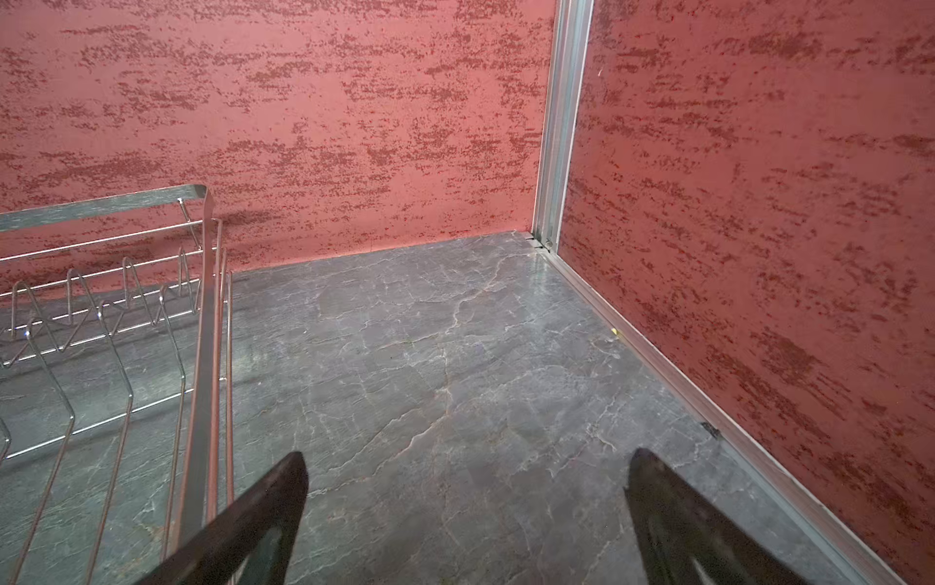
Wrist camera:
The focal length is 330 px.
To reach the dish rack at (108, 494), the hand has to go left.
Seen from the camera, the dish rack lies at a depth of 20.3 centimeters.
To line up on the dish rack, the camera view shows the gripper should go down.
